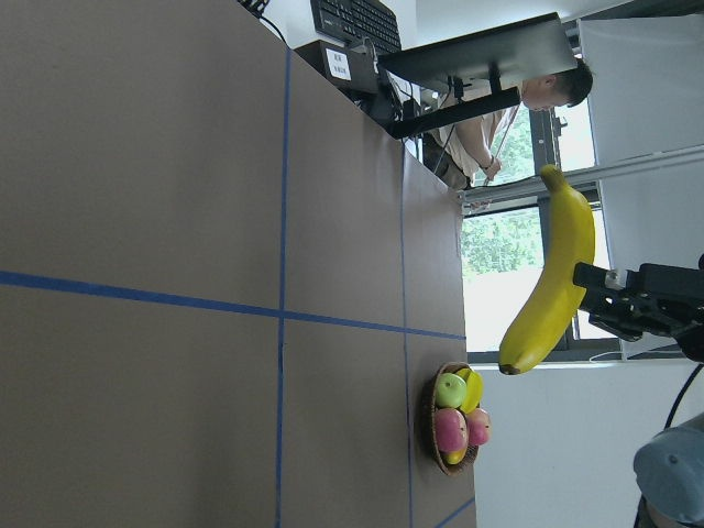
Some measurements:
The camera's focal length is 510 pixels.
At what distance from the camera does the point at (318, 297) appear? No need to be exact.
750 mm
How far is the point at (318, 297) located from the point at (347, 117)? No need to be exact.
340 mm
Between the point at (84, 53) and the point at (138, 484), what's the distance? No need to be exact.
391 mm
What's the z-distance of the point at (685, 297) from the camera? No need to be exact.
467 mm
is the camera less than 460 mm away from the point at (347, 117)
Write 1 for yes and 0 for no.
0
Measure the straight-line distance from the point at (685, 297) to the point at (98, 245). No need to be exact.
532 mm
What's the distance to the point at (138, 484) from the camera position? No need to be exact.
458 mm
